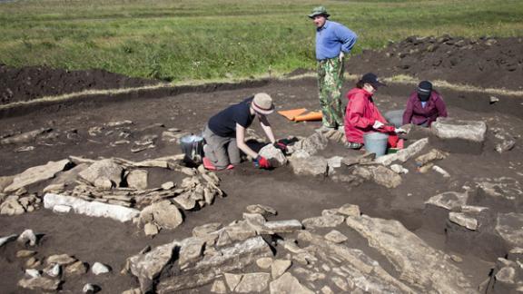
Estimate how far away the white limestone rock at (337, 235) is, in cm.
493.9
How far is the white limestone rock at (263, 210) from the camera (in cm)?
569.5
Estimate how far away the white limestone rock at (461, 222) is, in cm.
480.1
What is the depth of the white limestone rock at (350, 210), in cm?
554.7
